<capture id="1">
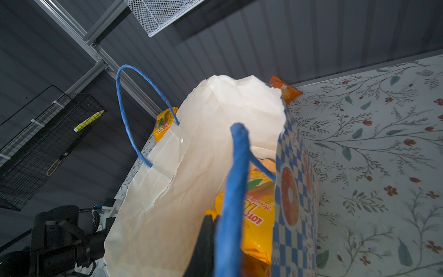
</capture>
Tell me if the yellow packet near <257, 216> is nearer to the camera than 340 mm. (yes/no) Yes
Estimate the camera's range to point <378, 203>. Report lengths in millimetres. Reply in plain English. Along the camera's viewing axis, point <378, 203> is 277 mm out.
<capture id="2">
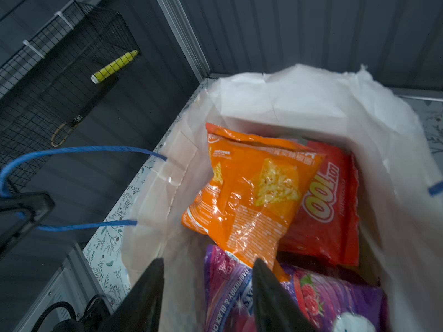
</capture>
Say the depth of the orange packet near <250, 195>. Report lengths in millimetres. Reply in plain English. The camera depth at the orange packet near <250, 195> is 183 mm.
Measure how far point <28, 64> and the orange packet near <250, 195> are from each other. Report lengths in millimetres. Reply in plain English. In the real scene, point <28, 64> and the orange packet near <250, 195> are separated by 517 mm, point to point.
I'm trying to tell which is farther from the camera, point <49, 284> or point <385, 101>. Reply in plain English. Of point <49, 284> and point <385, 101>, the more distant from the viewpoint is point <49, 284>.
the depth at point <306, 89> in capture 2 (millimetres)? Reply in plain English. Along the camera's viewing axis, point <306, 89> in capture 2 is 193 mm out.
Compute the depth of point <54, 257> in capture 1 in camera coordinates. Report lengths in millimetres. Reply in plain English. From the lens, point <54, 257> in capture 1 is about 311 mm away.
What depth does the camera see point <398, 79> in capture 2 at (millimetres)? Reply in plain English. The image puts point <398, 79> in capture 2 at a depth of 440 mm.
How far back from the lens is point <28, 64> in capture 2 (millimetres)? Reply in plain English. The range from the camera to point <28, 64> in capture 2 is 354 mm.
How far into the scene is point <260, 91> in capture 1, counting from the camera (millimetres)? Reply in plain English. Seen from the camera, point <260, 91> in capture 1 lies at a depth of 202 mm.
